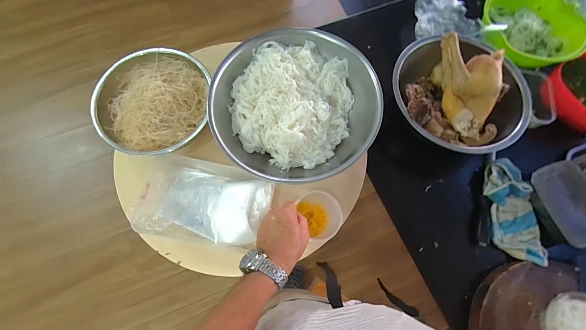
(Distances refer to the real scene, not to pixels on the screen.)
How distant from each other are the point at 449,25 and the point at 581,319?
69.8 centimetres

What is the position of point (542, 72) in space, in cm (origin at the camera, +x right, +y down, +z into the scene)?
(63.4, -23.5, 72.9)

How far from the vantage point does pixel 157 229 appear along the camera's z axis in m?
0.555

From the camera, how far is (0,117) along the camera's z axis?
1435 millimetres

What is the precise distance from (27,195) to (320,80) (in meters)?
1.802

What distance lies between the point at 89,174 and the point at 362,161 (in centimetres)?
122.7

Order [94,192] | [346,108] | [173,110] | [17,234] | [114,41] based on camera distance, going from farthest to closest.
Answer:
[17,234] > [114,41] > [94,192] > [346,108] > [173,110]

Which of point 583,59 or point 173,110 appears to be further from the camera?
point 583,59

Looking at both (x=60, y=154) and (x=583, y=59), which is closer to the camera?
(x=583, y=59)

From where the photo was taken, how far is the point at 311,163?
1.988 ft

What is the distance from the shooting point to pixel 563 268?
619 mm

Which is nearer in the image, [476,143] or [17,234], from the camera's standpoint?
[476,143]

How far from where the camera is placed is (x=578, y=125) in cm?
72.9

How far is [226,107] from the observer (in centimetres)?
62.9

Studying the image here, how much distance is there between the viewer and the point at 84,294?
126.0 centimetres

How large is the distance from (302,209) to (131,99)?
16.43 inches

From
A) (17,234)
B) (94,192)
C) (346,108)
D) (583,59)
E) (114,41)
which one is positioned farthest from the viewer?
(17,234)

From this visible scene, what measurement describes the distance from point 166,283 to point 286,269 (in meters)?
1.159

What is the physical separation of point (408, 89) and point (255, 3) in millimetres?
1299

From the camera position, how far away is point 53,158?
1.512m

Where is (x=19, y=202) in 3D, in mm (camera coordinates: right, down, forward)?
(-1496, 207, 1574)

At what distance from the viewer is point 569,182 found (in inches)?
26.79

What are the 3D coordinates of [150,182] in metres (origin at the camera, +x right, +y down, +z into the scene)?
(-0.294, 0.036, 0.592)
